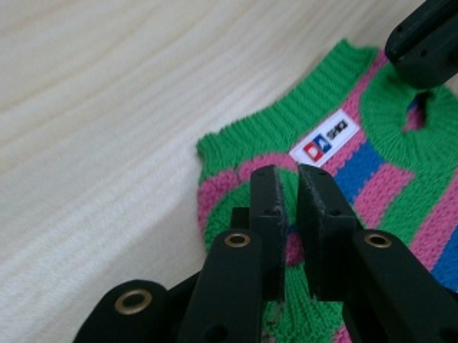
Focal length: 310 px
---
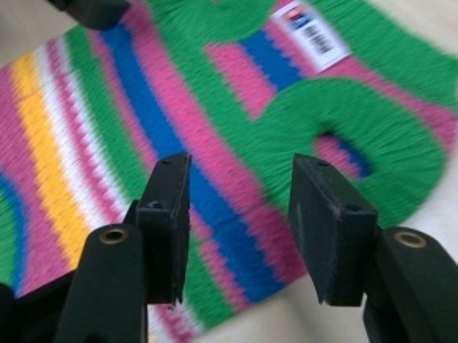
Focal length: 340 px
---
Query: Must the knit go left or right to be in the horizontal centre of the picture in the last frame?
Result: right
